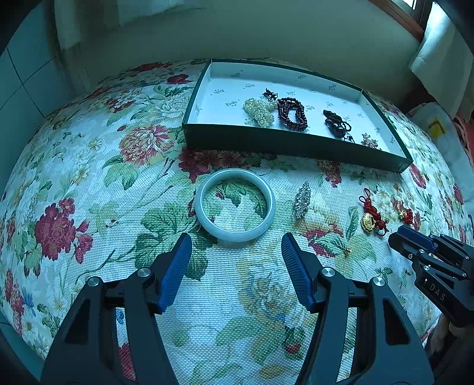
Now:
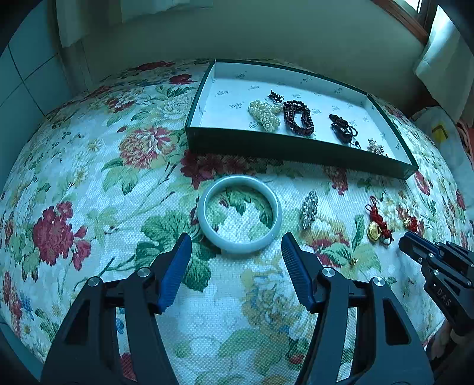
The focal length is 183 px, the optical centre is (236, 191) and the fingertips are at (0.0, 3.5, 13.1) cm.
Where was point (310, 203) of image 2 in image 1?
[303, 194]
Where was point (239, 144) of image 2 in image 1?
[234, 140]
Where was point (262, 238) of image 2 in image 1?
[257, 227]
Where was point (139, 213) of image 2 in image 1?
[140, 206]
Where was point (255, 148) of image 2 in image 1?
[249, 143]
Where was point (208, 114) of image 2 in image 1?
[204, 112]
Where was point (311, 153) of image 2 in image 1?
[305, 147]
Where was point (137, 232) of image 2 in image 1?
[137, 224]
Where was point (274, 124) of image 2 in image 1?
[268, 121]
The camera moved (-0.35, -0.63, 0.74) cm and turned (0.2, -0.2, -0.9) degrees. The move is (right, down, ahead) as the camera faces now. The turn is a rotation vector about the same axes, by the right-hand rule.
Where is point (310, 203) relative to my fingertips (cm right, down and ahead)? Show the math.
Same point in image 1: (303, 194)
Lens distortion: small
Corrected for the turn = (303, 194) rotated by (-0.2, 0.2, 0.9) degrees = (304, 196)
Shift in y = 196 - 203 = -7 px, too small to triangulate
Estimated depth ≈ 15.8 cm
Right of the camera ≈ 6.7 cm
Down from the camera ≈ 1.1 cm
From the fingertips = (right, down, depth) - fingertips = (6.7, 1.1, 15.8) - (0.0, 3.5, 13.1) = (6.7, -2.4, 2.7) cm
Is that point where the fingertips would close? no
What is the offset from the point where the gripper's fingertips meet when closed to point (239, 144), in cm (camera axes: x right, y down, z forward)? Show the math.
Same point in image 1: (234, 140)
Lens distortion: small
Corrected for the turn = (234, 140) rotated by (-0.2, 0.2, 0.9) degrees = (235, 141)
Shift in x = 235 - 239 = -4 px, too small to triangulate
Estimated depth ≈ 17.5 cm
Right of the camera = (x - centre x) × depth / focal length = (239 - 236) × 17.5 / 183 = 0.3 cm
Down from the camera = (y - centre y) × depth / focal length = (144 - 191) × 17.5 / 183 = -4.5 cm
From the fingertips = (right, down, depth) - fingertips = (0.3, -4.5, 17.5) - (0.0, 3.5, 13.1) = (0.3, -8.0, 4.4) cm
Is that point where the fingertips would close? no
